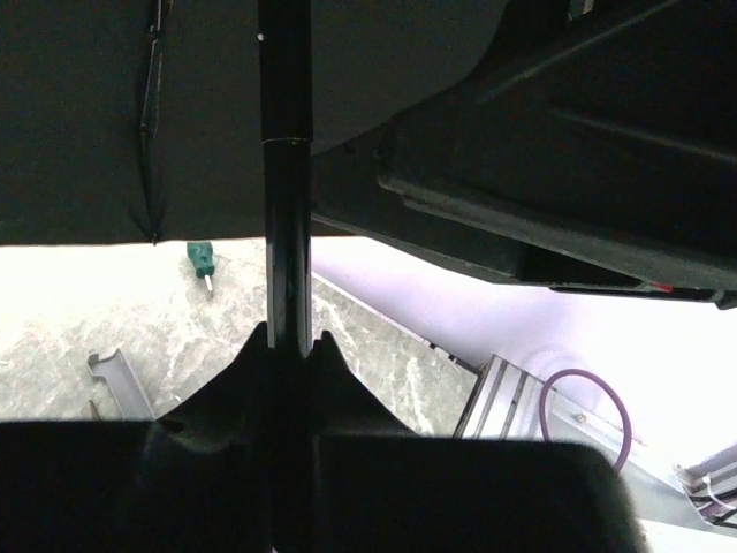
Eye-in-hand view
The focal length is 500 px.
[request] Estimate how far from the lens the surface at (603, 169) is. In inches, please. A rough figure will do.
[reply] 4 inches
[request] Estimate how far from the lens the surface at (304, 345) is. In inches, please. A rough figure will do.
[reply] 4 inches
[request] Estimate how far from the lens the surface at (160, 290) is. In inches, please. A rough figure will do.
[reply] 24 inches
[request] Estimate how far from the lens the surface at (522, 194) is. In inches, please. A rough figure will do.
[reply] 4 inches
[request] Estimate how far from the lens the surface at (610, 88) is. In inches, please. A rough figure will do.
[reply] 4 inches
